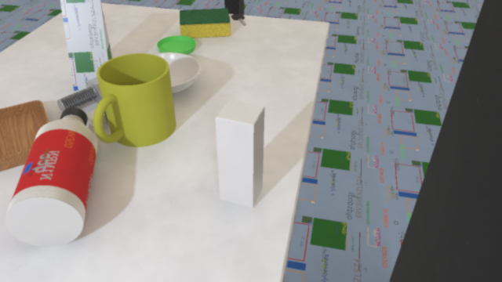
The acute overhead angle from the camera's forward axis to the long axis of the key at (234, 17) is 20 deg.
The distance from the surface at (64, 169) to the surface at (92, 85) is 22 cm.
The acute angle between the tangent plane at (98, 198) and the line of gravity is 90 deg.
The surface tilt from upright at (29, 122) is 90 deg.
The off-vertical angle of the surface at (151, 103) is 0 deg.
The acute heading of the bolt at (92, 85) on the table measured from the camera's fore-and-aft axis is 43 deg.
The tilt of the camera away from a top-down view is 52 deg.
